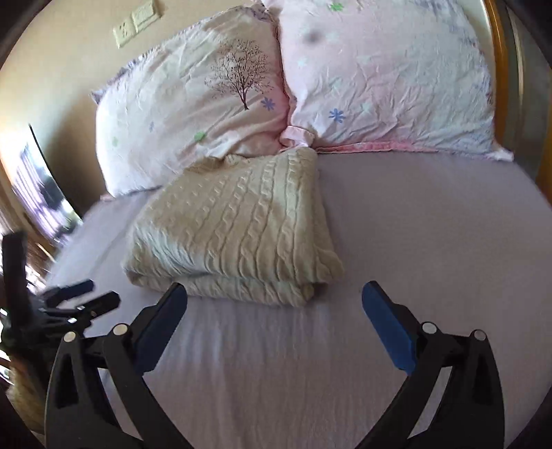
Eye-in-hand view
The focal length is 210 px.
I'd like the distance from the camera to the point at 258,382.
a. 4.9 cm
b. 12.6 cm
c. 3.0 cm
d. 7.9 cm
b
I'd like the distance from the camera to the point at 270,66.
a. 56.9 cm
b. 30.0 cm
b
I'd like the distance from the camera to the point at 276,278.
a. 29.1 cm
b. 14.4 cm
c. 7.1 cm
b
I'd like the distance from the camera to the point at 378,71.
a. 21.7 cm
b. 43.8 cm
a
I'd like the distance from the camera to the point at 385,353.
a. 6.2 cm
b. 11.8 cm
c. 42.9 cm
d. 22.5 cm
b
I'd like the distance from the camera to the point at 292,170.
a. 20.2 cm
b. 37.8 cm
a
For this image, determine the depth of the point at 309,370.
a. 18.0 cm
b. 12.6 cm
b
Distance of the point at 258,382 relative to the point at 309,370?
a. 3.9 cm
b. 1.9 cm
a
